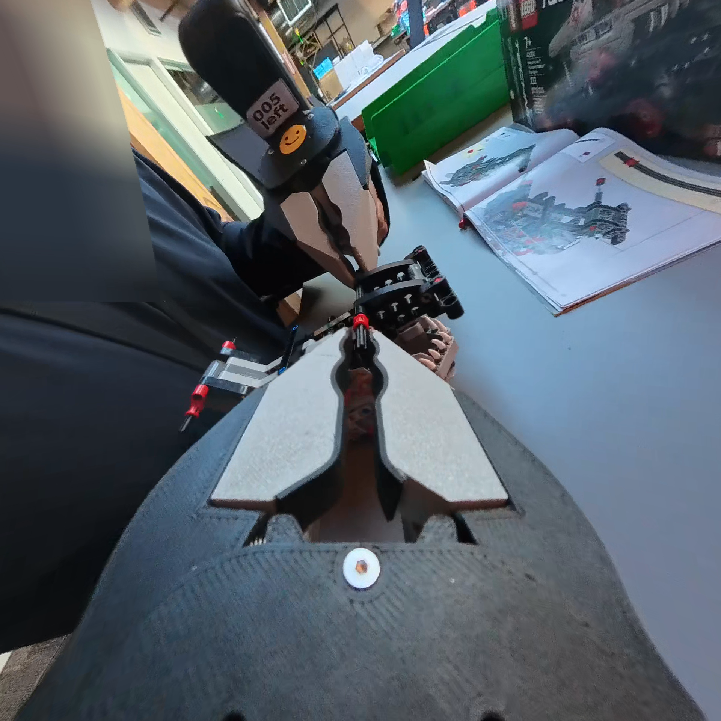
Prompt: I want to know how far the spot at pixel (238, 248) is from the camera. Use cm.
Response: That's 41.3cm.

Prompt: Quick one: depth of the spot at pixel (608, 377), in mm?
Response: 159mm from the camera.

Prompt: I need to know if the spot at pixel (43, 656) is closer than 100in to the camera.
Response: Yes.

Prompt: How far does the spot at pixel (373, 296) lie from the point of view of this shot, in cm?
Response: Estimated at 16.2cm.

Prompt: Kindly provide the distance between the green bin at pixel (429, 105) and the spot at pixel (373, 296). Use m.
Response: About 0.515m, straight-line.

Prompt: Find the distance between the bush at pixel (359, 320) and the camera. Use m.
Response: Its depth is about 0.152m.

